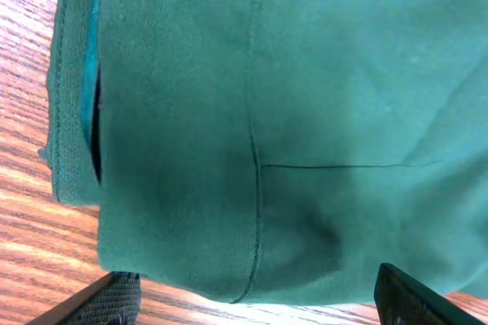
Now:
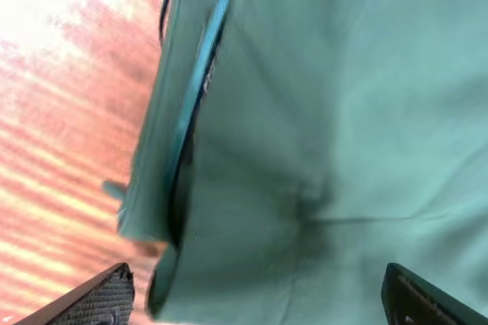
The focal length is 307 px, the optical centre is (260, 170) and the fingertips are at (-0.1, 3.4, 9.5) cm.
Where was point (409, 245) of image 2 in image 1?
[400, 195]
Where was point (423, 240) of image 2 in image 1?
[416, 189]
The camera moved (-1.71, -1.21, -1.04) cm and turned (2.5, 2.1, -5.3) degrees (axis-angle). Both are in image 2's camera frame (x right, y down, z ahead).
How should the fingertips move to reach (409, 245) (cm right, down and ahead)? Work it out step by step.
Same point in image 1: (400, 195)
Lens distortion: small
With the camera's turn undone = (400, 195) rotated by (-2.5, -2.1, 5.3) degrees = (384, 220)
Disparity in x = 384 - 409 = -25 px
Pixels from centre = 384 - 260 = 124 px
Depth = (focal length * move right - pixels from centre * move ahead) / disparity = (307 * (-1.71) - 124 * (-1.04)) / (-25) = (-524.97 - (-128.96)) / (-25) = -396.01 / (-25) = 15.8 cm
Right of the camera = (x - centre x) * depth / focal length = (409 - 260) * 15.8 / 307 = 7.7 cm
Down from the camera = (y - centre y) * depth / focal length = (245 - 170) * 15.8 / 307 = 3.9 cm
From the fingertips = (right, down, depth) - fingertips = (7.7, 3.9, 15.8) - (-0.1, 3.4, 9.5) = (7.8, 0.5, 6.3) cm
Between the fingers? no
